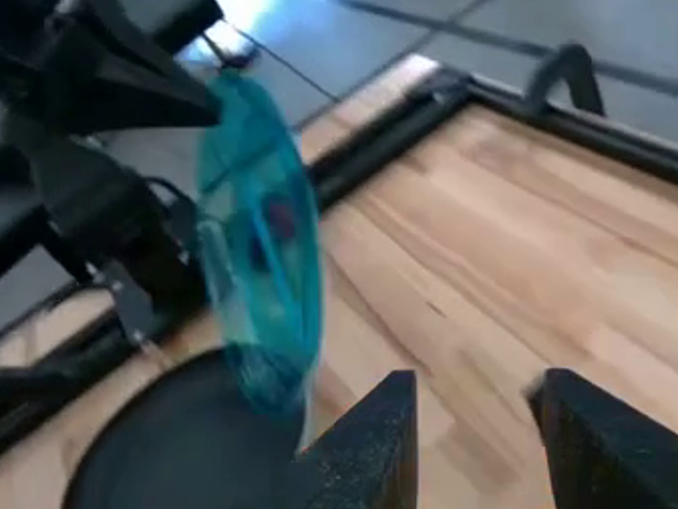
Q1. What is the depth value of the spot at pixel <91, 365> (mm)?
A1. 634

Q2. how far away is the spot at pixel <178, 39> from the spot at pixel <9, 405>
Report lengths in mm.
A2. 587

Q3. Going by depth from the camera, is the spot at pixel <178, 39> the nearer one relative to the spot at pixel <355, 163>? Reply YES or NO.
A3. NO.

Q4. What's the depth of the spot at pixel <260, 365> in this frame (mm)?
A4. 316

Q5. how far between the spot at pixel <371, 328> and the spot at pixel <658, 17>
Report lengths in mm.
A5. 2319

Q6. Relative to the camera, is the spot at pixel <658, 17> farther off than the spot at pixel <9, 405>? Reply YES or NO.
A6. YES.

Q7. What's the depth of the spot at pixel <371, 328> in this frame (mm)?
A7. 532

